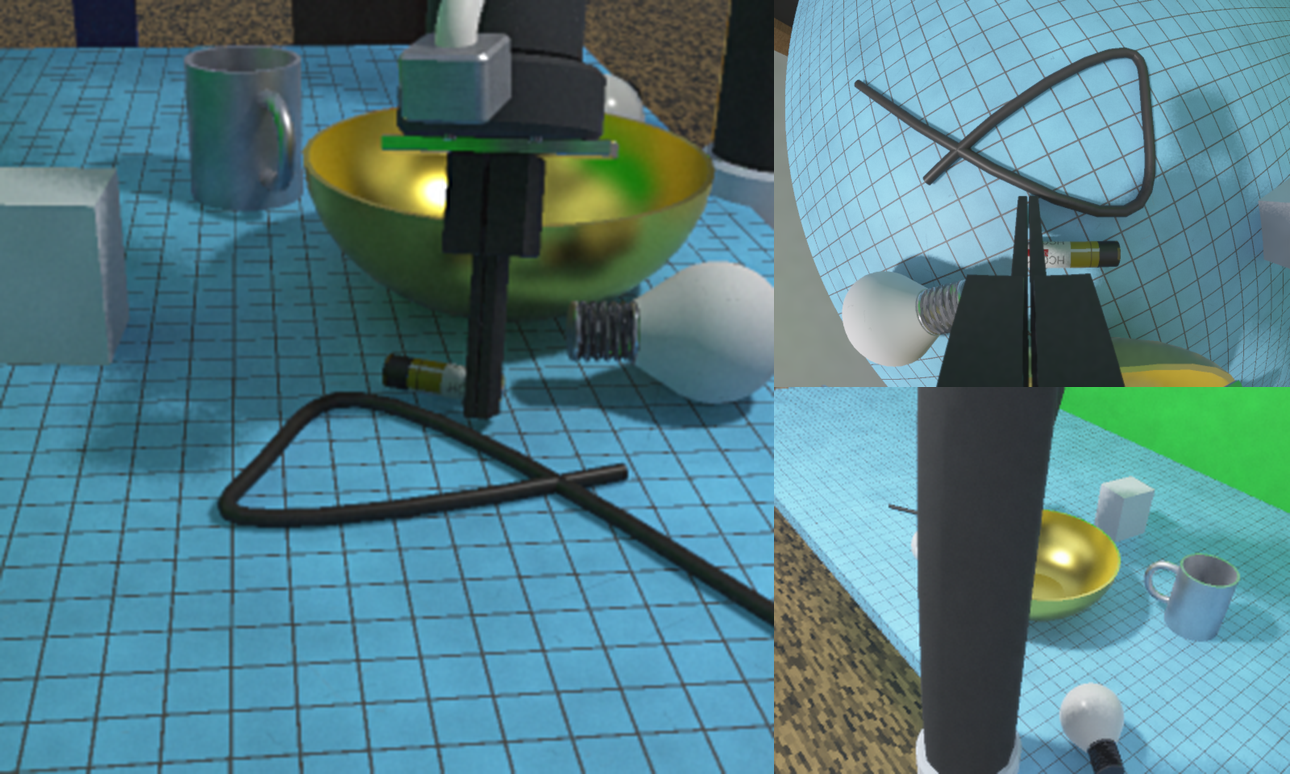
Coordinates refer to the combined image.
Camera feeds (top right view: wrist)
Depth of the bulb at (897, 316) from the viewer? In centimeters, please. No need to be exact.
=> 9 cm
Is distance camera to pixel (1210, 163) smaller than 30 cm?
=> Yes
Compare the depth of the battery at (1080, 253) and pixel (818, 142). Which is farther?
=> Pixel (818, 142)
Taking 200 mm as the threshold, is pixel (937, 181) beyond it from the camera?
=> No
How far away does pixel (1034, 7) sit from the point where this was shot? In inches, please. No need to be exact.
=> 5 in
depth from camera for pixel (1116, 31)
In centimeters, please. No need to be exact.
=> 12 cm
